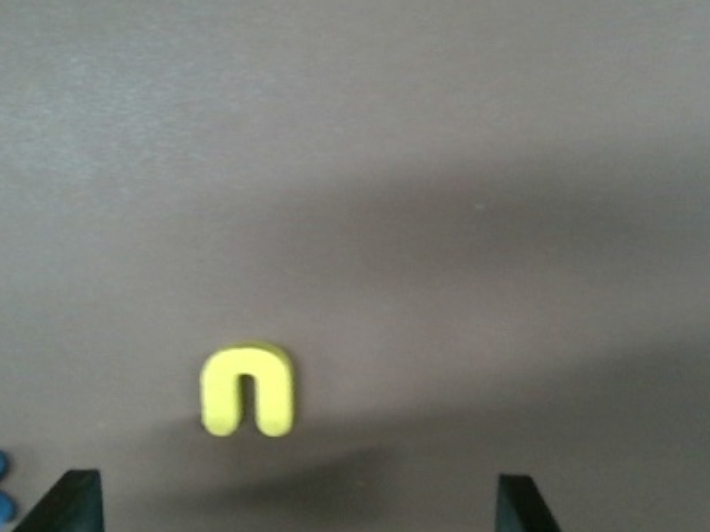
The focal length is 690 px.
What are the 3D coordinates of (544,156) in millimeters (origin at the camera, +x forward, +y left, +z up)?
(178, -50, 29)

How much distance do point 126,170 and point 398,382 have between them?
0.093 meters

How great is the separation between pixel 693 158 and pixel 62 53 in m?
0.168

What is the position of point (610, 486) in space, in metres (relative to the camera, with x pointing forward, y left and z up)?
(0.192, -0.071, -0.061)

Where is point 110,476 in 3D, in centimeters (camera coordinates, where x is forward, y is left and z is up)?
(19.4, 6.9, -5.9)

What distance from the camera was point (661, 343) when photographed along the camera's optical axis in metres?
0.186

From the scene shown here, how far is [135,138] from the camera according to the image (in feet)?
0.588

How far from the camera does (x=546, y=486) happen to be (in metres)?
0.193

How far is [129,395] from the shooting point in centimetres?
19.0

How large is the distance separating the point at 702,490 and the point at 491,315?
0.256 ft

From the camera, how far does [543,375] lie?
0.187 m

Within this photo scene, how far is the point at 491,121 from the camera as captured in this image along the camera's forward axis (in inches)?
6.97

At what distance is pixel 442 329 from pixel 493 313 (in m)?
0.014

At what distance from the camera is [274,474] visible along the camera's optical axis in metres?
0.193

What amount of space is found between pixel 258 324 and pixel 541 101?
95mm

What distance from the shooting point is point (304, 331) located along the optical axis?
0.186m

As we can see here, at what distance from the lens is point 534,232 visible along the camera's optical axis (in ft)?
0.595

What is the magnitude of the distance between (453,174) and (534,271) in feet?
0.112
